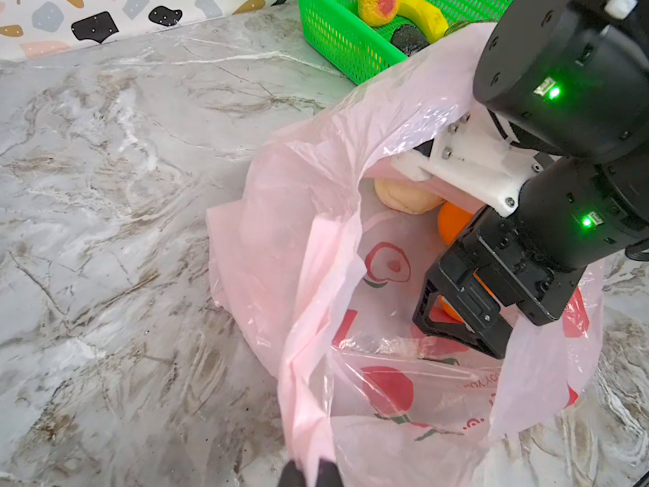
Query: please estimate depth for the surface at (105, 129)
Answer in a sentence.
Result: Its depth is about 48.0cm.
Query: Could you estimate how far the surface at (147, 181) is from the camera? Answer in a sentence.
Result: Its depth is about 44.1cm.
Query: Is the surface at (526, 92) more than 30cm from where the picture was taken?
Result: No.
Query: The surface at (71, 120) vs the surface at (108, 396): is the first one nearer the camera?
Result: No.
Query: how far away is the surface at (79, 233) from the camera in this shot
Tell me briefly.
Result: Roughly 39.8cm from the viewpoint.
